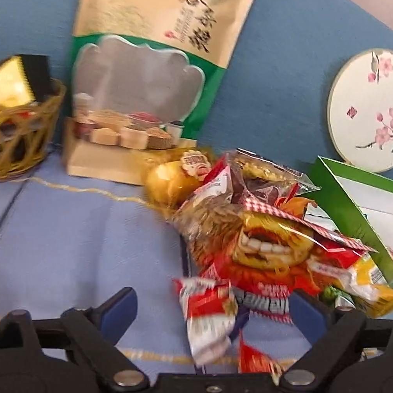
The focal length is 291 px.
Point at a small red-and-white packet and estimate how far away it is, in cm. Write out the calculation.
Position in the image: (210, 318)
Edges: (186, 324), (238, 312)
Size in pixels = √((238 − 186)² + (324 − 312)²) = 53 px
Real size ≈ 3.3 cm
Distance from the camera = focal length × real size ÷ size in pixels = 291 × 3.3 ÷ 53 = 18.1 cm
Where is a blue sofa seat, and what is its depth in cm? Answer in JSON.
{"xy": [23, 238], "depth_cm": 18.8}
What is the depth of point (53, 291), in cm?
16.9
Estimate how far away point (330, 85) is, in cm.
35.1
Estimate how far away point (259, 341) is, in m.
0.203
